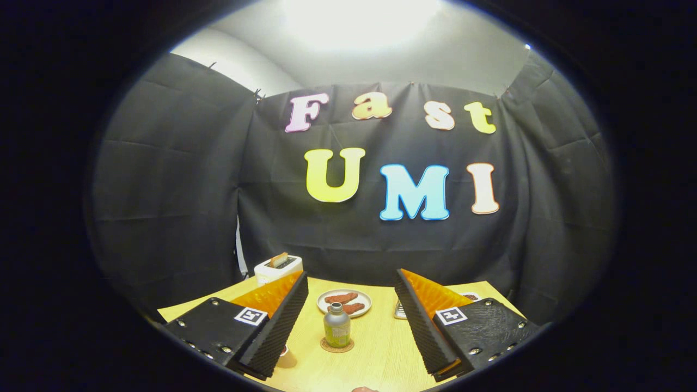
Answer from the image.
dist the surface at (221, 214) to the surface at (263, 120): 0.83 meters.
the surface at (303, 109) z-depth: 1.00 meters.
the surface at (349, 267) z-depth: 0.84 meters.
